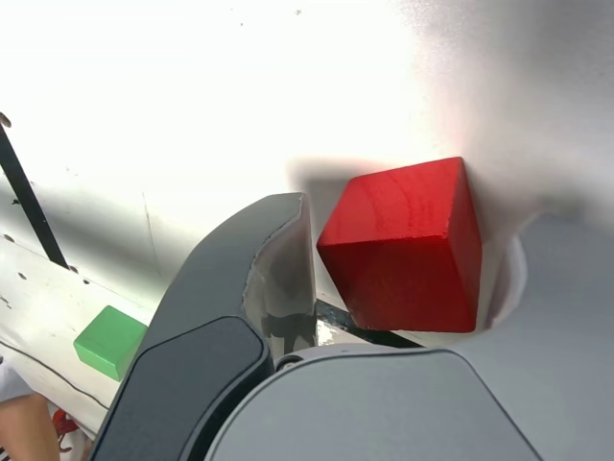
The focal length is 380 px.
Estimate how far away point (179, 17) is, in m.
0.126
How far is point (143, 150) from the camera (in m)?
0.176
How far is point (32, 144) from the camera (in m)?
0.208
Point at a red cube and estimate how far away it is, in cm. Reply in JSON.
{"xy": [408, 245], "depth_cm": 9.9}
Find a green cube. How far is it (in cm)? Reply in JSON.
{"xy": [110, 340], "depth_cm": 30.3}
